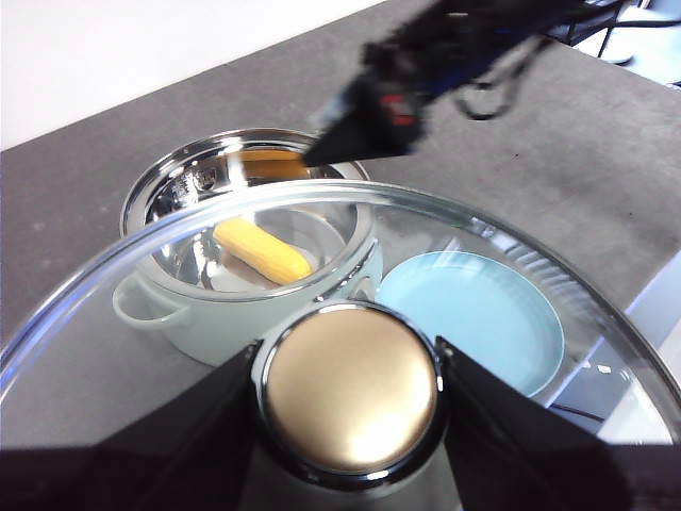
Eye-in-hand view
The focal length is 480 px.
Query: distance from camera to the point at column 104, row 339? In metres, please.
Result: 0.492 metres
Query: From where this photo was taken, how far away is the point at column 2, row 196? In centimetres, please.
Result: 67.3 centimetres
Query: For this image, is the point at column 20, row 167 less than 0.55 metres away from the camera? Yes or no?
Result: no
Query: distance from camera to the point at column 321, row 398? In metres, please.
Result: 0.100 metres
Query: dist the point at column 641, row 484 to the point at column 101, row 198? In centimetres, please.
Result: 72.6 centimetres
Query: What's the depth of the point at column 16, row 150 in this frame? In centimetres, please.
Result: 74.4 centimetres
